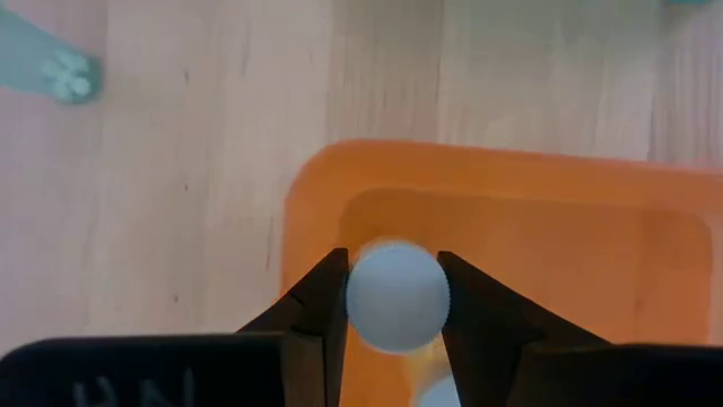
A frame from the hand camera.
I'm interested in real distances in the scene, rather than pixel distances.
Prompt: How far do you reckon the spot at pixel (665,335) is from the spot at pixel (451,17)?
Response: 171 mm.

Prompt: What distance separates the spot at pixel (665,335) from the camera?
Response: 163 mm.

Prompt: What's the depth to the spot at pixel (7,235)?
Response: 155 mm.

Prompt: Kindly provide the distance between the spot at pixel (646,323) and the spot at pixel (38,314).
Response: 266 mm.

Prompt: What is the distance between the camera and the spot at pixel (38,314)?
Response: 155 mm.

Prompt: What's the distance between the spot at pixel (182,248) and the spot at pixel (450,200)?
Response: 118 mm.

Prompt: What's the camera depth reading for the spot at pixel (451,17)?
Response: 160 mm.

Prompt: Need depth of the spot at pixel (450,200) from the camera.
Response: 160 mm.

